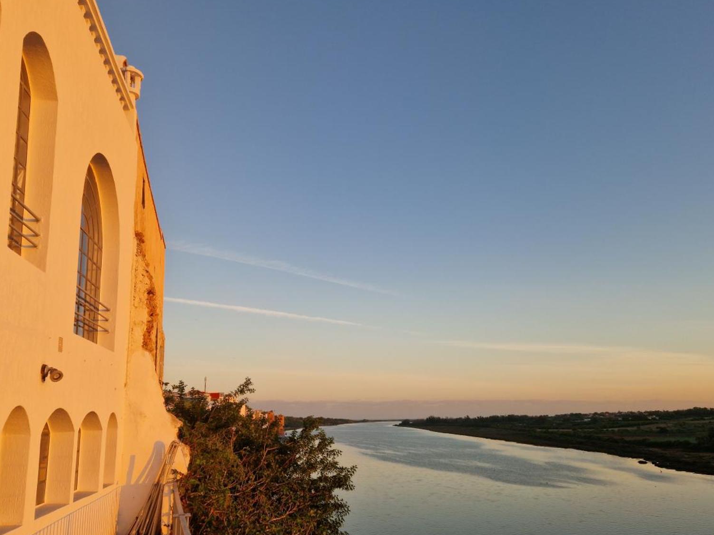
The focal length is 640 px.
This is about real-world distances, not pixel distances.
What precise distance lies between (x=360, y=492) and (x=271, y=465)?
2122 cm

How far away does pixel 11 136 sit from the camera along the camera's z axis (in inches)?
199

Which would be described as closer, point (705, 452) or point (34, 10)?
point (34, 10)

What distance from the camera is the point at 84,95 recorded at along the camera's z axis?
7347 millimetres

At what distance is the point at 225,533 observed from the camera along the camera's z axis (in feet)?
30.6

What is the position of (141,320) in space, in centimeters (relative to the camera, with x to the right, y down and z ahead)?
(-381, 93, 1107)

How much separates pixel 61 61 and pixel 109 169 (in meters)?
2.63

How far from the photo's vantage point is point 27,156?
6216 millimetres

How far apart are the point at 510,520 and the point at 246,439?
1816cm

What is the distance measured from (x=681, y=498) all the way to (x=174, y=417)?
32.2 metres

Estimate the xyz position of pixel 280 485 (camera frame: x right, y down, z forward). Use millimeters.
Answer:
(-1673, 4717, 13714)

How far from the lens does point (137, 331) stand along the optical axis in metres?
10.8

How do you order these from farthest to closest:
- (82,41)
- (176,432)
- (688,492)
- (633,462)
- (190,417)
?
(633,462) > (688,492) > (190,417) > (176,432) > (82,41)

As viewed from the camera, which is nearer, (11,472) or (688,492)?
(11,472)

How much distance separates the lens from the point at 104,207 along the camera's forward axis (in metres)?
9.39

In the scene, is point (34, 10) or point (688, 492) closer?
point (34, 10)

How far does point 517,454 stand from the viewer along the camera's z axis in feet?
202

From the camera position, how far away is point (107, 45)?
817 centimetres

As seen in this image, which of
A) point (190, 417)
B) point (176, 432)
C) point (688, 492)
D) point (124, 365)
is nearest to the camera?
point (124, 365)

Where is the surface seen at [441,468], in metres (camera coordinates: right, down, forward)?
(6.08, 14.66, 46.92)

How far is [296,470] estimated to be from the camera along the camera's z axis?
47.7 ft

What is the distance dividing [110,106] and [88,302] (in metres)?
2.75

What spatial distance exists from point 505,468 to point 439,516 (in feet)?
69.1
